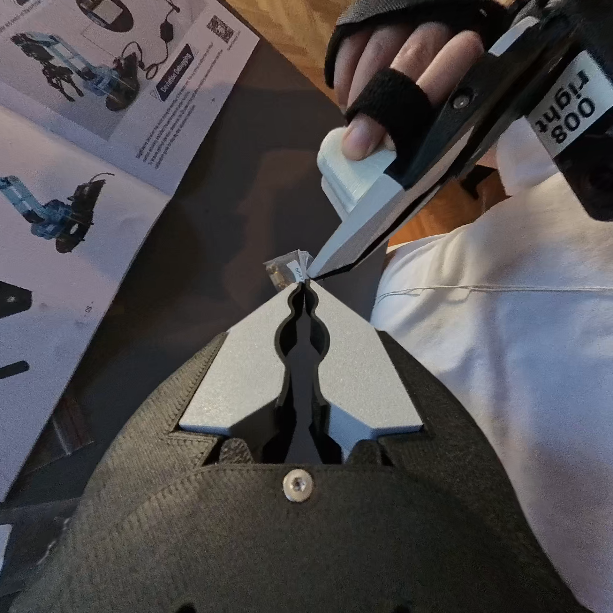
Estimate depth: the spot at pixel (156, 306). Measure in inches. No need to be exact.
Answer:
7
Estimate depth: the spot at pixel (533, 304). Measure in inches. No need to be exact.
Answer:
8
Estimate depth: the spot at pixel (248, 86). Measure in inches. No need to be exact.
Answer:
10
Estimate depth: the spot at pixel (133, 340). Measure in inches. No need to be exact.
Answer:
7
Estimate depth: the spot at pixel (199, 159). Measure in inches. No need to be exact.
Answer:
9
